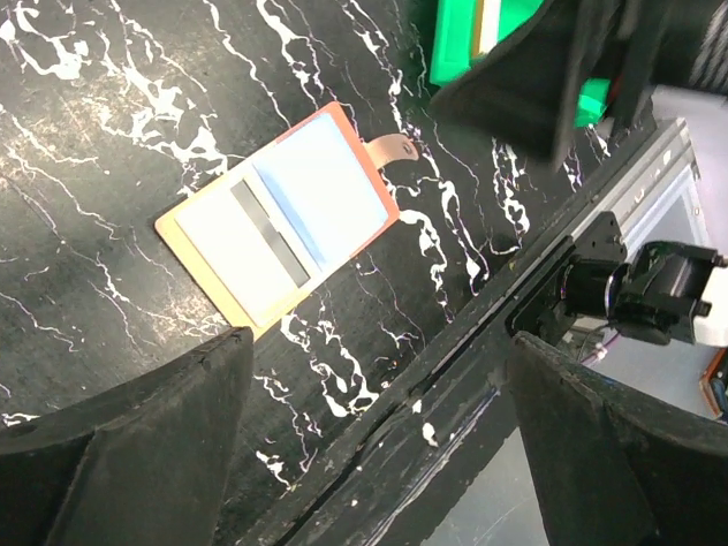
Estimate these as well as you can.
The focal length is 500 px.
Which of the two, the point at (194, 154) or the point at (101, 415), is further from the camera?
Farther: the point at (194, 154)

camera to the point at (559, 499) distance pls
Estimated at 10.6 centimetres.

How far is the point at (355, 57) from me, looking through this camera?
38.0 centimetres, roughly.

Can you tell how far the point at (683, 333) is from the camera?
The point at (683, 333) sits about 41.2 centimetres away.

